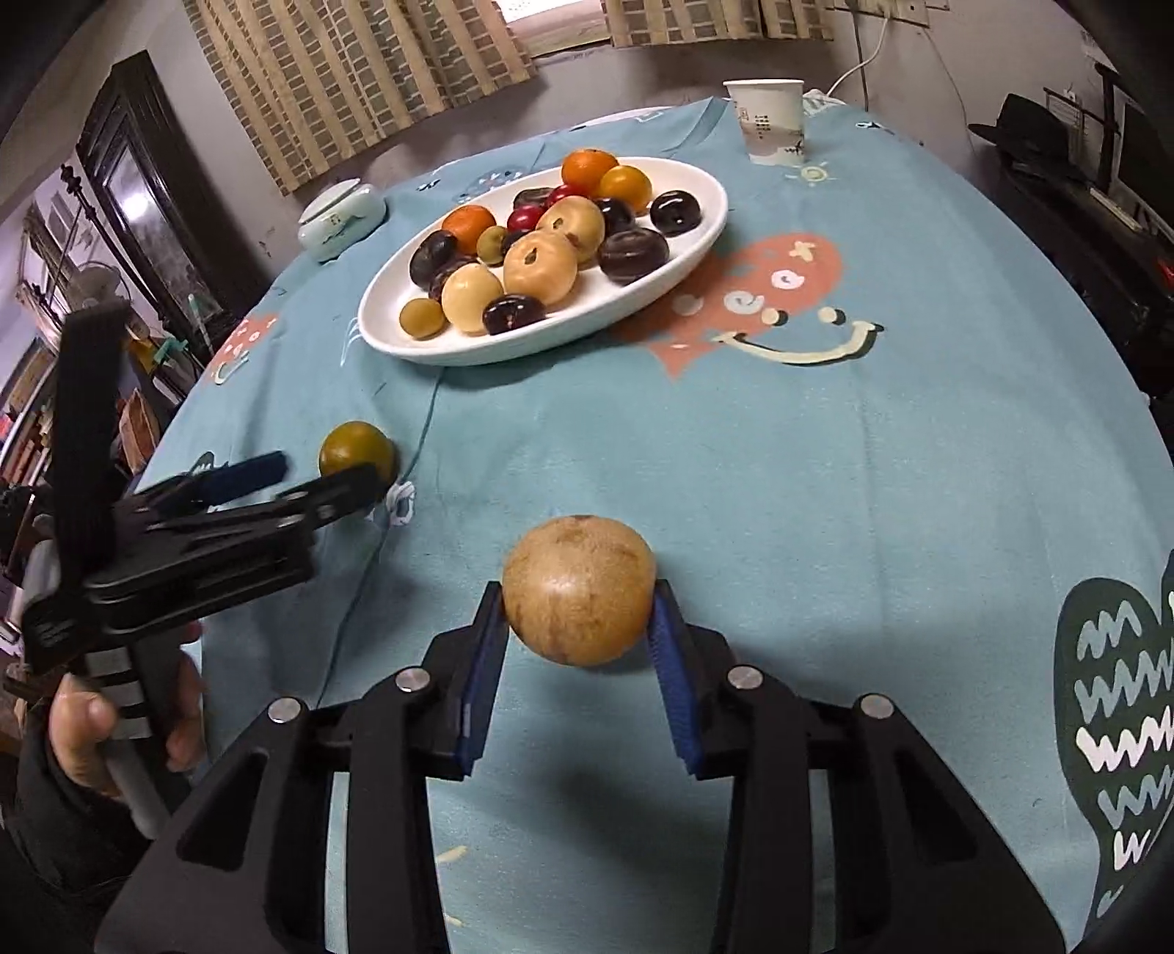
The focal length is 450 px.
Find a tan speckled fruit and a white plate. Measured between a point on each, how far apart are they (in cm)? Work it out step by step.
Tan speckled fruit: pixel (577, 581), depth: about 10.2 cm
White plate: pixel (596, 303), depth: about 18.5 cm
Difference across the image: about 10.0 cm
Depth difference = 18.5 - 10.2 = 8.3 cm
Distance = sqrt(difference across the image^2 + depth difference^2) = sqrt(10.0^2 + 8.3^2) = 13.0 cm
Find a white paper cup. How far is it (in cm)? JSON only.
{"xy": [768, 124], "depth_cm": 26.5}
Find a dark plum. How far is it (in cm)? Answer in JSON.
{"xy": [633, 253], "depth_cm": 21.7}
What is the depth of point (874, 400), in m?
0.15
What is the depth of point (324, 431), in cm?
25.8
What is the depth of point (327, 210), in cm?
46.1
